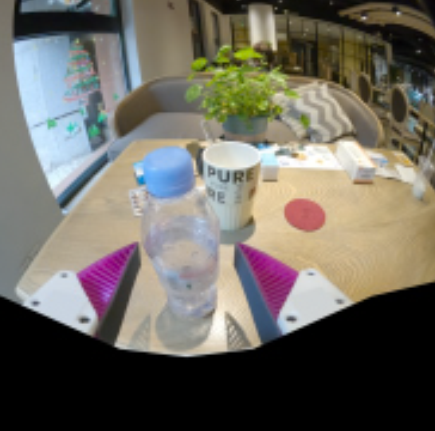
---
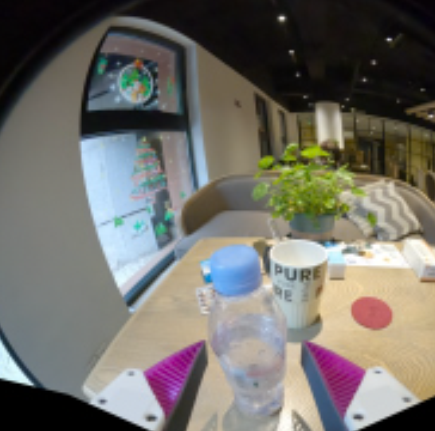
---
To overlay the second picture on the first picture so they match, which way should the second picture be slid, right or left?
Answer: Left
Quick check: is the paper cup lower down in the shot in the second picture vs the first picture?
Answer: Yes
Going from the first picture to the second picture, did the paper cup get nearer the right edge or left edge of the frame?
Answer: Right edge
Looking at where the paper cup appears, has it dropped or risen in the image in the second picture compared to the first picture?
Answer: Dropped
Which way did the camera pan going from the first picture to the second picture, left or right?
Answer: Left
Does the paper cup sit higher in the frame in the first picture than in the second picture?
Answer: Yes
